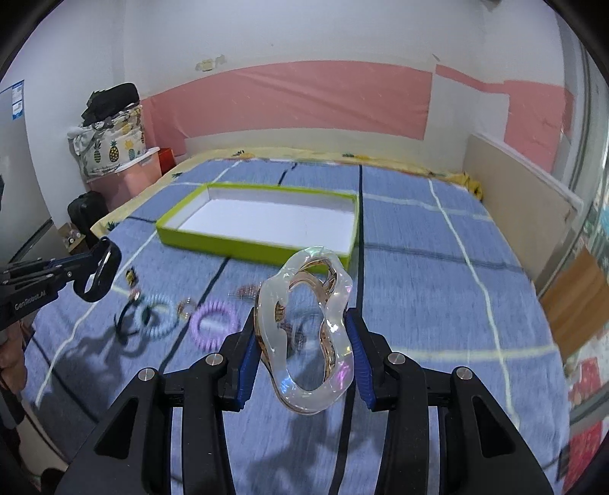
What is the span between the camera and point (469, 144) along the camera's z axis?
1.03 meters

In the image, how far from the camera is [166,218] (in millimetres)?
314

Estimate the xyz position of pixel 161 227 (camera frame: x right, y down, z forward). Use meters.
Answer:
(-0.200, -0.041, 0.287)

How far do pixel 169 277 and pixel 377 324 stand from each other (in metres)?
0.25

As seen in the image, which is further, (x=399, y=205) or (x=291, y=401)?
(x=399, y=205)

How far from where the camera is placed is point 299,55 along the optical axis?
1014 millimetres

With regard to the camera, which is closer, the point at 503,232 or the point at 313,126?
the point at 503,232

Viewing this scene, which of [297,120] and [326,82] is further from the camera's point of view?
[297,120]

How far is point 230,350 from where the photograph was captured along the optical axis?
3.16 inches

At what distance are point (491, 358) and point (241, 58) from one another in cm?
174.6

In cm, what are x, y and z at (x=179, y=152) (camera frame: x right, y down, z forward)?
(-101.9, -85.8, 161.4)

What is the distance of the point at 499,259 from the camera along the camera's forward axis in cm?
28.3

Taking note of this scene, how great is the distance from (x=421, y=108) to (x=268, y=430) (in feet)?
5.03

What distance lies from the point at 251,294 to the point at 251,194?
21.4 cm

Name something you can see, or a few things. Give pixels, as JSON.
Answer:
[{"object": "pale blue spiral hair tie", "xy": [156, 316]}, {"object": "lilac spiral hair tie", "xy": [214, 322]}]

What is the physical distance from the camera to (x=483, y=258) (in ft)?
0.94

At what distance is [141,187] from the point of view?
118.6 centimetres

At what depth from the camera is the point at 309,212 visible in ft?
1.21
